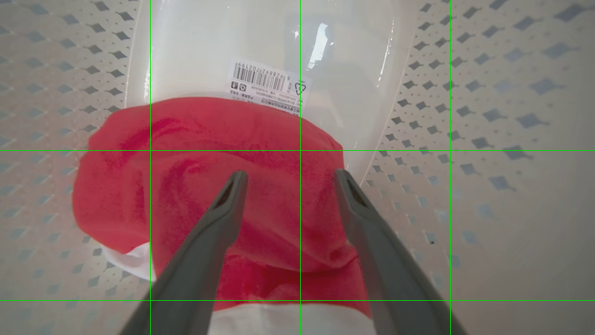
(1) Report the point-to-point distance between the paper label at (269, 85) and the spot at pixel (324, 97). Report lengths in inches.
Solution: 1.7 inches
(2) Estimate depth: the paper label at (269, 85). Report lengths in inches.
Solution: 6.8 inches
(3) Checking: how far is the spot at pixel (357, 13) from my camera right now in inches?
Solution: 6.0 inches
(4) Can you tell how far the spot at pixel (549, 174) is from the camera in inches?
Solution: 2.5 inches
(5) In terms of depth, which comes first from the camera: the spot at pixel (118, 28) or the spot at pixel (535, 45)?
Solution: the spot at pixel (535, 45)
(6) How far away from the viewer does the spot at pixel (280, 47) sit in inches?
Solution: 6.6 inches
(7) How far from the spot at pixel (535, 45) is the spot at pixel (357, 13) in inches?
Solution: 4.3 inches
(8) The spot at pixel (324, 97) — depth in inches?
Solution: 6.7 inches
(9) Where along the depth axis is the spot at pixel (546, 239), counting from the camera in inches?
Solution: 2.4 inches
